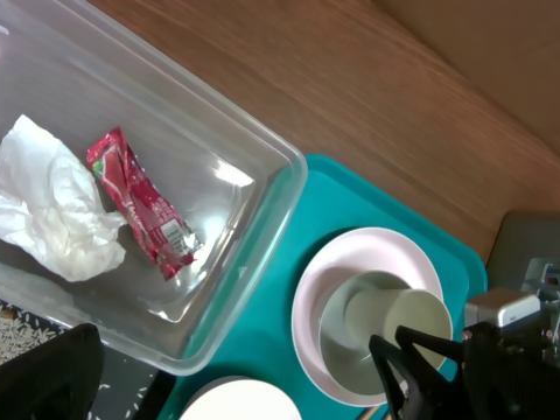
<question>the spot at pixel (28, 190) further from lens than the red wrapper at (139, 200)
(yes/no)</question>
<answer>No.</answer>
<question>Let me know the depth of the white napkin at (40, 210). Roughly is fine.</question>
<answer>~29 cm.</answer>
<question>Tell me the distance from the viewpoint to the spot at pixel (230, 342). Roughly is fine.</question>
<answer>~37 cm.</answer>
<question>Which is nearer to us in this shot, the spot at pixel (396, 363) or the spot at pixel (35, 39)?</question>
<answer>The spot at pixel (396, 363).</answer>
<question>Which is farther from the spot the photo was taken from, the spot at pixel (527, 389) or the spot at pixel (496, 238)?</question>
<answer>The spot at pixel (496, 238).</answer>
